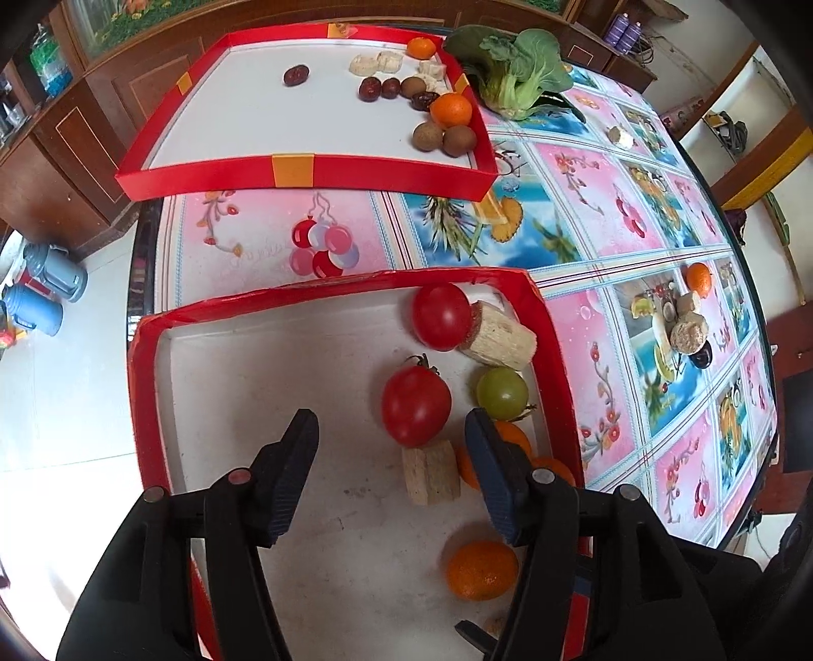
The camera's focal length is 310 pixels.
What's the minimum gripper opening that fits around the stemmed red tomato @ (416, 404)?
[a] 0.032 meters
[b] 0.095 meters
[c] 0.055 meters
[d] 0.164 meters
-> a
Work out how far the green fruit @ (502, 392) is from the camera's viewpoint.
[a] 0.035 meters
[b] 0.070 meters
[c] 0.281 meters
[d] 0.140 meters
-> d
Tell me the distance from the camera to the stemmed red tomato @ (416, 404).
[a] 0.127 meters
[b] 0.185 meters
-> a
